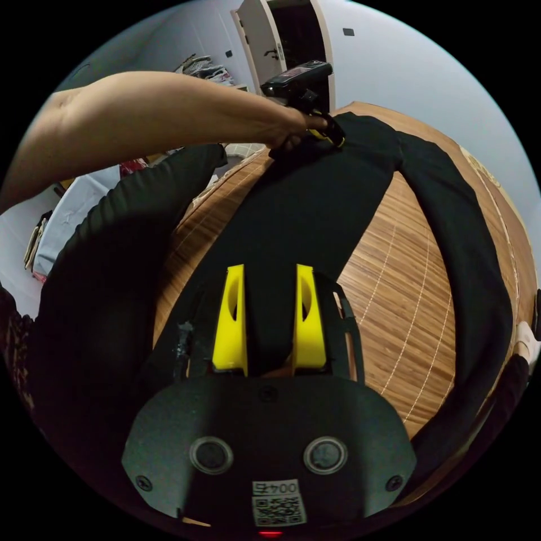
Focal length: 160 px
**Question:** What distance separates the point at (387,335) from the camera?
**Answer:** 173 mm

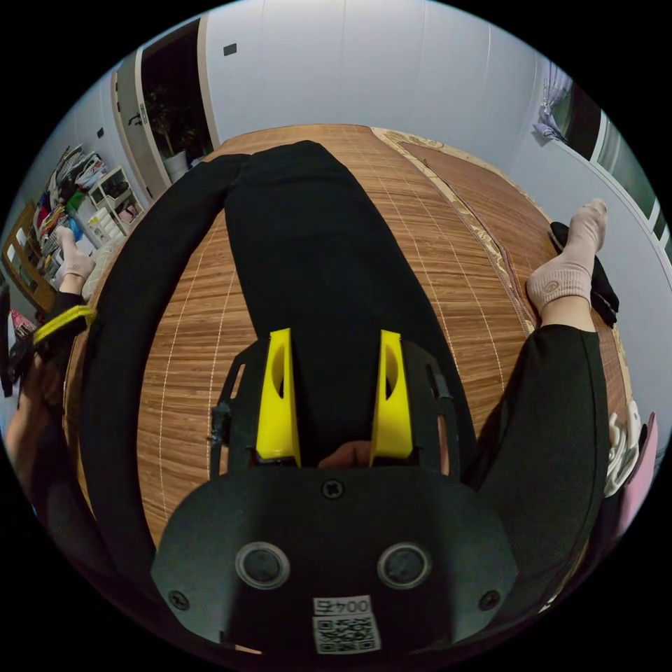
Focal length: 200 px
**Question:** What distance separates the point at (186,436) from the camera?
**Answer:** 173 mm

